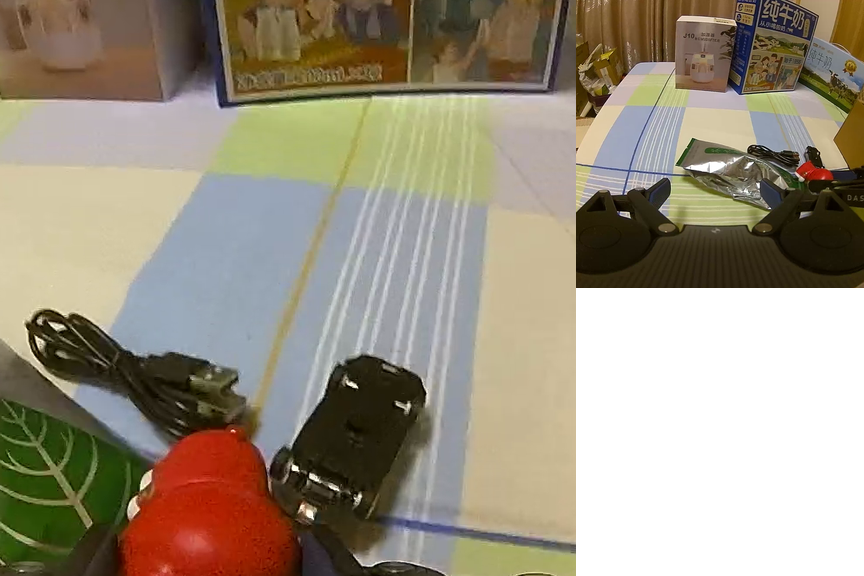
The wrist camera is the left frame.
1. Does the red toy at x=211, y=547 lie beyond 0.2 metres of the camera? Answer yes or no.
No
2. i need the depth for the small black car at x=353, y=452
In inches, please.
7.6 inches
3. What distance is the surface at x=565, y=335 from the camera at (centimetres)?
25.1 centimetres
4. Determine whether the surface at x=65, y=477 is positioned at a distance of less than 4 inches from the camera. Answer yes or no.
No
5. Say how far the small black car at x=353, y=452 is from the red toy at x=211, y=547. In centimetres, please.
8.5 centimetres
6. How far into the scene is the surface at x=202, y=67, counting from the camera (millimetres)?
426 millimetres
